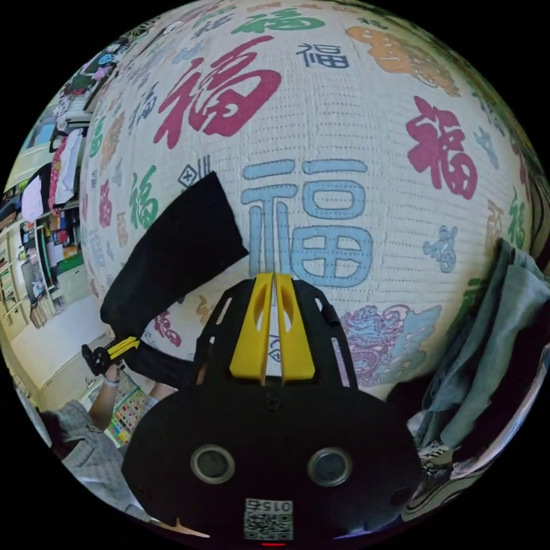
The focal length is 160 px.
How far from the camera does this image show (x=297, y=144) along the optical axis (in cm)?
13.5

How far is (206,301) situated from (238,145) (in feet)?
0.74

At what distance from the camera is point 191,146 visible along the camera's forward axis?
159 mm

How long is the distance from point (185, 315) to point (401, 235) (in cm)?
35.2

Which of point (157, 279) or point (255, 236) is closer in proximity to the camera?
point (255, 236)

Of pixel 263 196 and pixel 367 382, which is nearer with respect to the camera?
pixel 263 196

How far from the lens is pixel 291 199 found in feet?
0.53

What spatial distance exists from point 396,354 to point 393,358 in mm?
11

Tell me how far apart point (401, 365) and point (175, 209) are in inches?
17.56

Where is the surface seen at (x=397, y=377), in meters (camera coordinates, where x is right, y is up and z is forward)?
(0.233, -0.183, 0.218)

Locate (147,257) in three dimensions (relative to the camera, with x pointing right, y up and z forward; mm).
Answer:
(-236, 41, 247)

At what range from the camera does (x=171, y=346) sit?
34.7cm

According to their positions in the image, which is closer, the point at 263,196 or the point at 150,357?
the point at 263,196

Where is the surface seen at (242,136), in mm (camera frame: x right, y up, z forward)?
(-37, 167, 143)

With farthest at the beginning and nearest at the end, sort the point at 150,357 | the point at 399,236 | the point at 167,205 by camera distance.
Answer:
the point at 150,357 → the point at 167,205 → the point at 399,236

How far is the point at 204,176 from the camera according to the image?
0.17 meters

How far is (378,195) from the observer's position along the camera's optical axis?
0.443 ft

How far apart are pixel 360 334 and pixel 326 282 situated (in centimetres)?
9.6

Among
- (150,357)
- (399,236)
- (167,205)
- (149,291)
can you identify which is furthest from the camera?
(150,357)

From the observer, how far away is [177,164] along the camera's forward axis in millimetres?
173

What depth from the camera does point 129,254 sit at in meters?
0.27

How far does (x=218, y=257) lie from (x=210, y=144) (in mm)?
151

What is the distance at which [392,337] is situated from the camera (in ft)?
0.62
